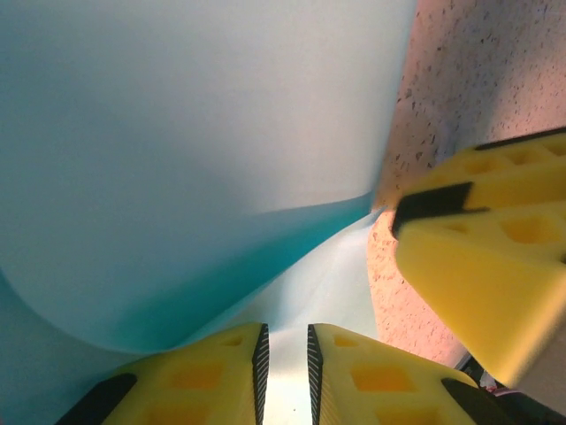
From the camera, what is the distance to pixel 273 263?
87mm

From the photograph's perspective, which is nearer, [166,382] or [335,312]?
[166,382]

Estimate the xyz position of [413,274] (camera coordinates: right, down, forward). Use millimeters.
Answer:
(35, 17, 91)

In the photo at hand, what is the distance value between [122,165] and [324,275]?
6.9cm

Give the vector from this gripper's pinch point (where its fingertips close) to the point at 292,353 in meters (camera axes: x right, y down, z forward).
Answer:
(0.002, 0.010, 0.015)

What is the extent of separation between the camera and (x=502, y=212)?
0.083 m

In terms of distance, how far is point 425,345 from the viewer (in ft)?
0.734

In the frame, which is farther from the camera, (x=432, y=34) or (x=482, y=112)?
(x=482, y=112)

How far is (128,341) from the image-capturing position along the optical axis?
0.215ft

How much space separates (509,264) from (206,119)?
2.62 inches

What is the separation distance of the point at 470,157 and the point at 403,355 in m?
0.074

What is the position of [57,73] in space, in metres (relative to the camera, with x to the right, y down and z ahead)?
(-0.029, -0.018, 0.044)

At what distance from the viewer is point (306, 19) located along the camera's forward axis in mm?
68

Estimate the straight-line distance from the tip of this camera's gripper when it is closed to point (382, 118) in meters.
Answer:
0.067

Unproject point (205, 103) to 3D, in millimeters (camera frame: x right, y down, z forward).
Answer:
(-13, -19, 59)

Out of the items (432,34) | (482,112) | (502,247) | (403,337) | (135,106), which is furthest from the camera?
(403,337)

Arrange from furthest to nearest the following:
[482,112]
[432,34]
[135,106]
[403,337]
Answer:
[403,337], [482,112], [432,34], [135,106]

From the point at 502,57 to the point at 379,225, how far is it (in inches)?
3.73

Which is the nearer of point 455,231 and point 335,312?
point 455,231

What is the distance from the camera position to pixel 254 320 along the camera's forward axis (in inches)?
3.51

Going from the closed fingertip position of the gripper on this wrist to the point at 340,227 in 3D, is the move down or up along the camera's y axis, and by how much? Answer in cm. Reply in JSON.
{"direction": "up", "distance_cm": 2.9}

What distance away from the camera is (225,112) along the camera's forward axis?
0.063 metres

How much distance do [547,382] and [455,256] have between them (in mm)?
33

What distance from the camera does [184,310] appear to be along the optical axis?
0.072m

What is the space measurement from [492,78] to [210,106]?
0.137 metres

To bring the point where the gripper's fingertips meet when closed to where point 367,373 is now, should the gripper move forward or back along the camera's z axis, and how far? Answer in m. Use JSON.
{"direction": "back", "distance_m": 0.026}

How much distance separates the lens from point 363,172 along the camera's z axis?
10.1cm
